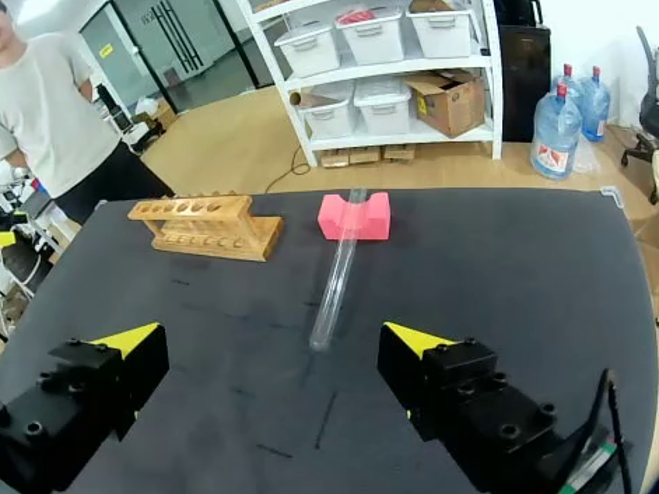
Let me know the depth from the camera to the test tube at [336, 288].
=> 313 millimeters
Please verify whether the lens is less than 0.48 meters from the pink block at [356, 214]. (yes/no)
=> yes
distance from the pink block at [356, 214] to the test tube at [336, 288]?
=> 96 millimeters
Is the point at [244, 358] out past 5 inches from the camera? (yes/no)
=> yes
